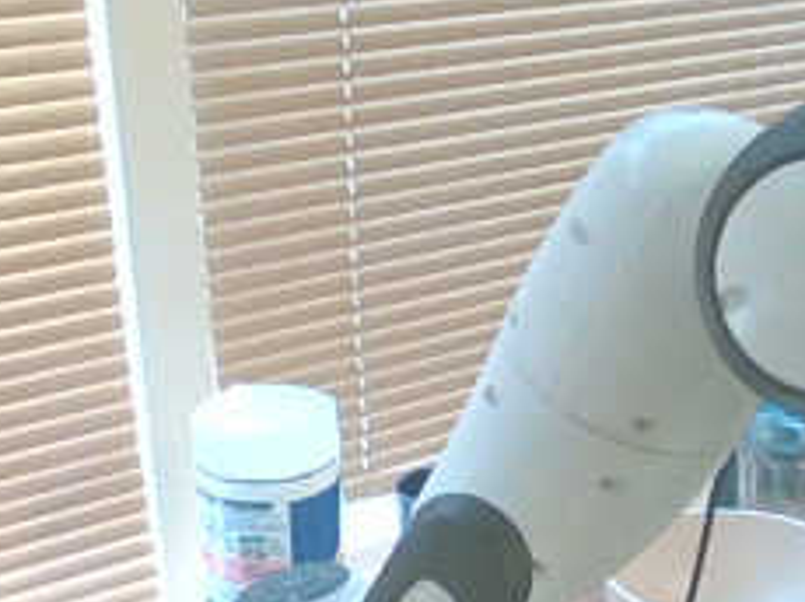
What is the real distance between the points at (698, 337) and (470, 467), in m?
0.110
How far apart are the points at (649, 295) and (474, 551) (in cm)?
12.4
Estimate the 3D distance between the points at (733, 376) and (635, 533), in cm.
8.4
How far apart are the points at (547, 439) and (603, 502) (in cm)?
3.5
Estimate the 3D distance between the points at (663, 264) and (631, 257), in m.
0.013
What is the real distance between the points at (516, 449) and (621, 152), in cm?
12.4
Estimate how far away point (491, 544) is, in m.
0.563
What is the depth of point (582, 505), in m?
0.563
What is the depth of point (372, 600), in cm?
60.2
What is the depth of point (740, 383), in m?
0.533
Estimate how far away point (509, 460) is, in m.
0.570
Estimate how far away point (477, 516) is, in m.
0.567
